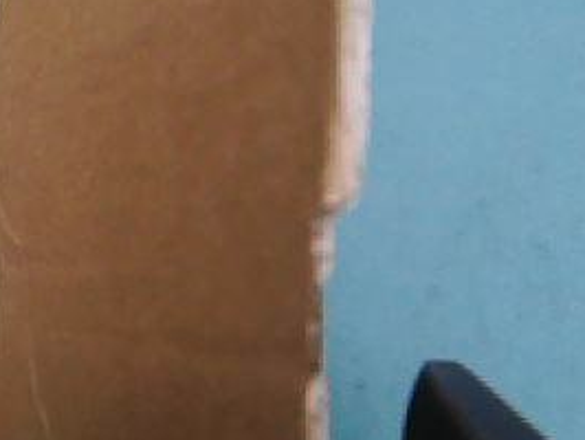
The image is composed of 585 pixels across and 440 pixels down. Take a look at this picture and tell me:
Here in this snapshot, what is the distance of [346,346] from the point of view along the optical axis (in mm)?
182

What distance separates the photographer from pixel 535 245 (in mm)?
189

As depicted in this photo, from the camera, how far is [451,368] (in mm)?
122

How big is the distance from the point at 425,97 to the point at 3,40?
0.072 meters

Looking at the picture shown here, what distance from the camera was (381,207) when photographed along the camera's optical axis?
0.611 feet

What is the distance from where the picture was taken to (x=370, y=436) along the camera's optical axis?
181 mm

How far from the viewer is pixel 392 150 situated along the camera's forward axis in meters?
0.188

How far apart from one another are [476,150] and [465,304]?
2.6 centimetres

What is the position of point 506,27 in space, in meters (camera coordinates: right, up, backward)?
(0.037, 0.034, -0.194)

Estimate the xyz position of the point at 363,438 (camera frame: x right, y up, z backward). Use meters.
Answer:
(0.011, -0.035, -0.181)

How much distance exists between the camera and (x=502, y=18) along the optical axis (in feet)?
0.637

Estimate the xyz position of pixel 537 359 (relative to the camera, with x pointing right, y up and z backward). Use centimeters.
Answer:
(4.0, -2.3, -18.7)

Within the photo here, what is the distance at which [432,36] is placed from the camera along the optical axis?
0.192 m

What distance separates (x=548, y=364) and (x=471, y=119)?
4.2 centimetres

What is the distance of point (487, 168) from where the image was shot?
190 mm
